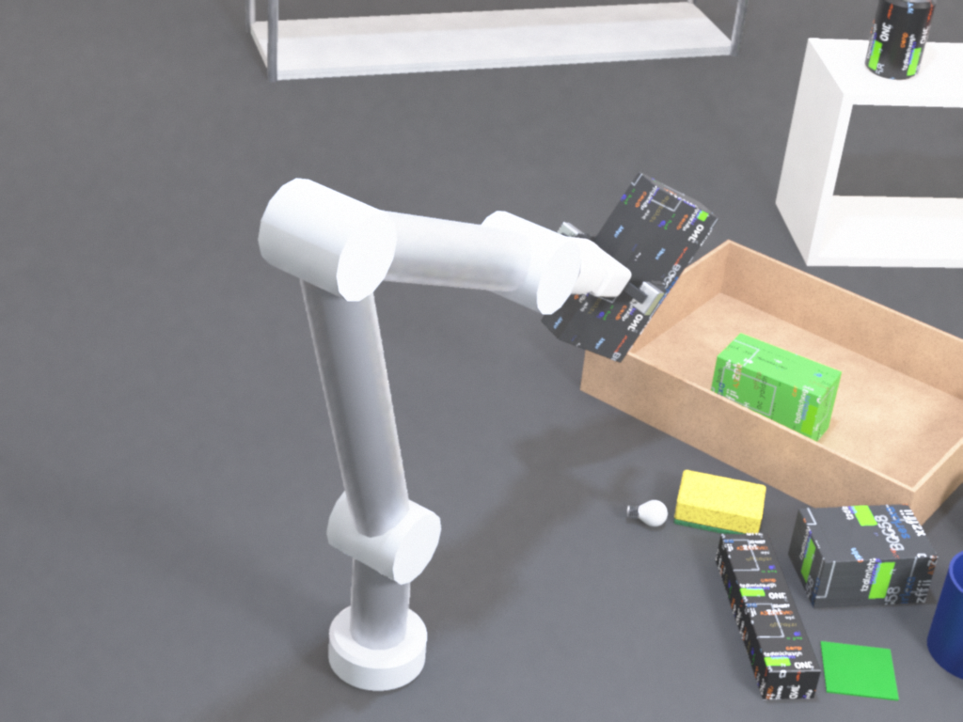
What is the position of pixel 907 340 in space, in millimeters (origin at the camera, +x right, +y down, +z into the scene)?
(497, -24, 1932)

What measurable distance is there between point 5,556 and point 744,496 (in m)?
0.731

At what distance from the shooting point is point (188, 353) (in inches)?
74.10

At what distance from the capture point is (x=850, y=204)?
89.67 inches

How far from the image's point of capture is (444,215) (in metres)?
2.191

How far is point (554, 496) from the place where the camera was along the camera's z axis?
1717 mm

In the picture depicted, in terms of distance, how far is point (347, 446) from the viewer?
1305 millimetres

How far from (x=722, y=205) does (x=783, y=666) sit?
0.929m

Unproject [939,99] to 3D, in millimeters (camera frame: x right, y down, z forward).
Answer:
(562, -322, 2037)

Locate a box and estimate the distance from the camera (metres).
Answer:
[861,556], 1.582 metres

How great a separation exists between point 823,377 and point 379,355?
705 millimetres

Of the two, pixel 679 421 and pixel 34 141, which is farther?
pixel 34 141

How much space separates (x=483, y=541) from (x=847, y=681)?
0.375 m

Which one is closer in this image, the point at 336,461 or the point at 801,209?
the point at 336,461

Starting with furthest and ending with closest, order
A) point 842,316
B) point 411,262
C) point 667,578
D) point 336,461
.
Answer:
point 842,316, point 336,461, point 667,578, point 411,262

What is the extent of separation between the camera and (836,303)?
1.974 m

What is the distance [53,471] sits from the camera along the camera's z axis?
168.9 cm

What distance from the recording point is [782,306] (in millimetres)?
2025
